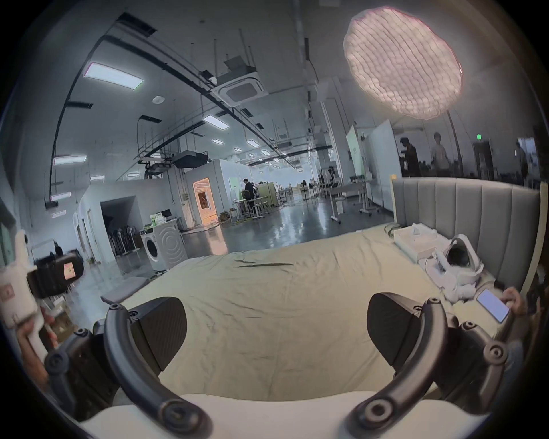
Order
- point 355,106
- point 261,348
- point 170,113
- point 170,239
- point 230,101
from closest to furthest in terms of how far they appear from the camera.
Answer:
point 261,348
point 170,239
point 230,101
point 170,113
point 355,106

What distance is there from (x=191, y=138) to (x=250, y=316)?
7795 millimetres

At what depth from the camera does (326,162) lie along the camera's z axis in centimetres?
649.5

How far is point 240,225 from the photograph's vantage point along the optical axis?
215.23 inches

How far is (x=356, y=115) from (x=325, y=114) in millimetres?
1298

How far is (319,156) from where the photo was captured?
257.57 inches

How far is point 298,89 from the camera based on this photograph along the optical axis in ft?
16.747

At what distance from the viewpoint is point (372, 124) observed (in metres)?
4.986

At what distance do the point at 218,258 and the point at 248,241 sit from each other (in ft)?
7.152

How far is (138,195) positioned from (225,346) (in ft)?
24.528

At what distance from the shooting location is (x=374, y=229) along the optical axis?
1.070 metres

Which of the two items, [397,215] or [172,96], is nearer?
[397,215]

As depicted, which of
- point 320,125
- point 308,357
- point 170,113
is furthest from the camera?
point 320,125

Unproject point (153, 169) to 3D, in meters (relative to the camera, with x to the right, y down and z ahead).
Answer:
(-5.400, -2.242, 5.713)

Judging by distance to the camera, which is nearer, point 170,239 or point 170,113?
point 170,239

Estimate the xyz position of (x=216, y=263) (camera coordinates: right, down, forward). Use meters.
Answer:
(-0.442, 0.337, 1.164)

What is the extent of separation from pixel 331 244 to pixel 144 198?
752.0 centimetres

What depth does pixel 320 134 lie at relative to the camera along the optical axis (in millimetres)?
6392

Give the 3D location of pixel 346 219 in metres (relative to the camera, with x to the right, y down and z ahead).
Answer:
(1.528, -0.002, 3.269)

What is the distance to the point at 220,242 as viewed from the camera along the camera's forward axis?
12.855 ft

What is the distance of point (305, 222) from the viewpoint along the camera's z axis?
154.41 inches

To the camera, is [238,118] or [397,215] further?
[238,118]

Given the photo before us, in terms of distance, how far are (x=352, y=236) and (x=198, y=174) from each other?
757.3 centimetres
